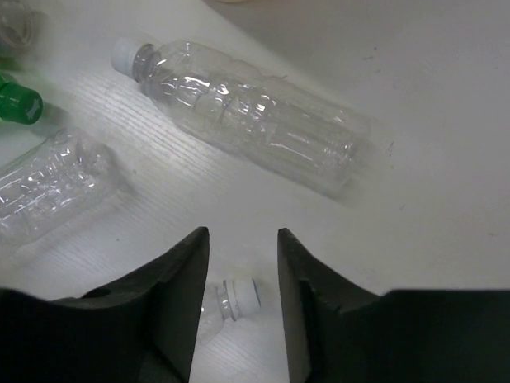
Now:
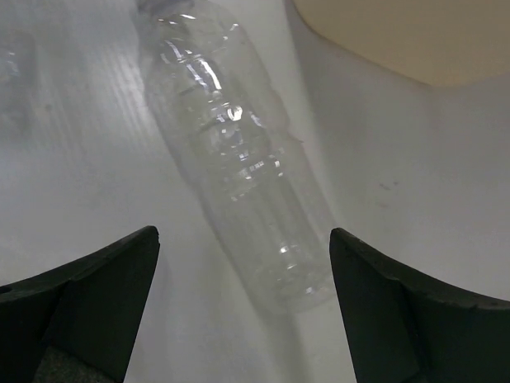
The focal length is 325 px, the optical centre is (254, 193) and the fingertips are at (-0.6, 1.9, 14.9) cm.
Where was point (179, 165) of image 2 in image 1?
[222, 148]
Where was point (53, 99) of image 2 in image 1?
[133, 165]
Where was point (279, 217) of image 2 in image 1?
[308, 132]
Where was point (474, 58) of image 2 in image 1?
out of view
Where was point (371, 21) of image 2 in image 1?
out of view
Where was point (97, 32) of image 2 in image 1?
[128, 112]
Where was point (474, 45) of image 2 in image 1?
out of view
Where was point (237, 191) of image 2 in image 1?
[268, 137]
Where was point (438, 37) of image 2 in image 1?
out of view
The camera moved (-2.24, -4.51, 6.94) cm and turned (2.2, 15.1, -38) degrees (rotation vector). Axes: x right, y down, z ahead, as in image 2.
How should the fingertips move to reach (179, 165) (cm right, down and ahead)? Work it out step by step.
In image 1: (222, 148)
Lens distortion: small
Corrected for the turn = (222, 148) rotated by (-2.2, -15.1, 38) degrees = (171, 119)
Parallax in y = 119 - 165 = -46 px
Pixels from centre = 119 - 193 = -74 px
Depth = (focal length * move down - pixels from centre * move ahead) / parallax = (325 * (-4.51) - (-74) * 6.94) / (-46) = (-1465.75 - (-513.56)) / (-46) = -952.19 / (-46) = 20.7 cm
Right of the camera = (x - centre x) * depth / focal length = (179 - 254) * 20.7 / 325 = -4.8 cm
Down from the camera = (y - centre y) * depth / focal length = (165 - 193) * 20.7 / 325 = -1.8 cm
Offset = (right, down, depth) - fingertips = (-4.8, -1.8, 20.7) - (-0.6, 1.9, 14.9) = (-4.2, -3.7, 5.8) cm
If I closed now, would that point be between the fingertips? no
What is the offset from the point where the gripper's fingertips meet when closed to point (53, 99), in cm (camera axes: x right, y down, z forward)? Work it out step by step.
In image 1: (133, 165)
Lens distortion: small
Corrected for the turn = (133, 165) rotated by (-2.2, -15.1, 38) degrees = (78, 67)
Parallax in y = 67 - 99 = -32 px
Pixels from centre = 67 - 193 = -126 px
Depth = (focal length * move down - pixels from centre * move ahead) / parallax = (325 * (-4.51) - (-126) * 6.94) / (-32) = (-1465.75 - (-874.44)) / (-32) = -591.31 / (-32) = 18.5 cm
Right of the camera: about -11.6 cm
Down from the camera: about -5.4 cm
Offset = (right, down, depth) - fingertips = (-11.6, -5.4, 18.5) - (-0.6, 1.9, 14.9) = (-11.0, -7.3, 3.6) cm
If I closed now, would that point be between the fingertips? no
